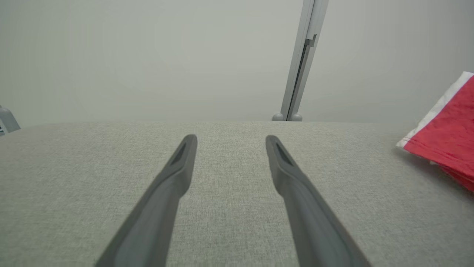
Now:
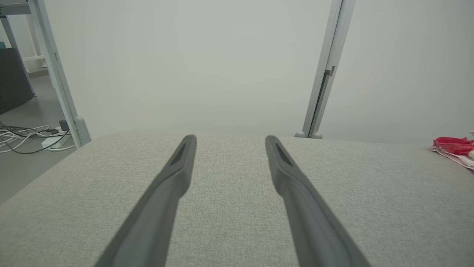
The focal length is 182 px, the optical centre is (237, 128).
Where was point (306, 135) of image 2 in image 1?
[284, 117]
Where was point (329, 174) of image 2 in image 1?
[322, 172]
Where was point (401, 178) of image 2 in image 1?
[411, 170]
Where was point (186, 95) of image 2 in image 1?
[137, 73]
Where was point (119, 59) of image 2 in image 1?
[40, 27]
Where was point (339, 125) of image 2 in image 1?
[320, 105]
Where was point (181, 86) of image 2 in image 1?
[129, 62]
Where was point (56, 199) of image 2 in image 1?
out of view
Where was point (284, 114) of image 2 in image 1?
[259, 94]
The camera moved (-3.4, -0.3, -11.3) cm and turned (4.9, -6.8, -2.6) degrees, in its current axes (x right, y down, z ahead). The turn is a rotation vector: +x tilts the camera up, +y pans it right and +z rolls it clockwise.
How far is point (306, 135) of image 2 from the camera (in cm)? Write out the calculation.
Same point in image 1: (284, 117)
Lens distortion: small
With the camera's turn undone = (284, 117) rotated by (-4.9, 6.8, 2.6) degrees = (308, 135)
Disparity in x = 308 - 306 = 2 px, too small to triangulate
Estimated depth ~ 77.0 cm
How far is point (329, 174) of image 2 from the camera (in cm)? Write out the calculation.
Same point in image 1: (322, 172)
Lens distortion: small
With the camera's turn undone = (322, 172) rotated by (-4.9, 6.8, 2.6) degrees = (350, 197)
Disparity in y = 197 - 174 = 23 px
Pixels from centre = 197 - 128 = 69 px
Depth = (focal length * move down - pixels from centre * move ahead) / disparity = (182 * (-0.3) - 69 * (-11.3)) / 23 = (-54.6 - (-779.7)) / 23 = 725.1 / 23 = 31.5 cm
